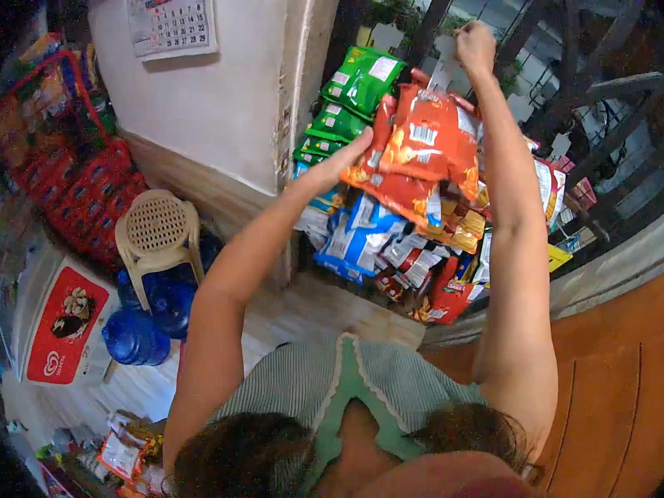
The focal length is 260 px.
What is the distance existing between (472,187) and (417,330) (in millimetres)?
1290

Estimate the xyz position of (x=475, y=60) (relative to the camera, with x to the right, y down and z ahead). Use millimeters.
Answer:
(183, -249, 226)

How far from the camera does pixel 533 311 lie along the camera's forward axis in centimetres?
18.3

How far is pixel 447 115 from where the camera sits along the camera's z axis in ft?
0.937

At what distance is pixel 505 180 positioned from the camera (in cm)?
23.7

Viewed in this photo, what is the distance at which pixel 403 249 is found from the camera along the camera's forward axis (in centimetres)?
62.6

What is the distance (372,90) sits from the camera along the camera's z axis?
36.0 centimetres

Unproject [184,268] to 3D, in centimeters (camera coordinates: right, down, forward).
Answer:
(-56.2, 7.5, 85.2)

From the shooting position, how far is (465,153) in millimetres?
283

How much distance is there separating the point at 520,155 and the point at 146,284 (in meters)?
1.098

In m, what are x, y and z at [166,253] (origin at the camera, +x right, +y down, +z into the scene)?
(-0.571, 0.016, 0.741)

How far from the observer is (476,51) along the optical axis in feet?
0.720

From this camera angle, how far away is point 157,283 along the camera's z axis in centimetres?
79.5

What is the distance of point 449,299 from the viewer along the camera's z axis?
0.649 m

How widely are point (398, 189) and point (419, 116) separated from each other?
105 mm
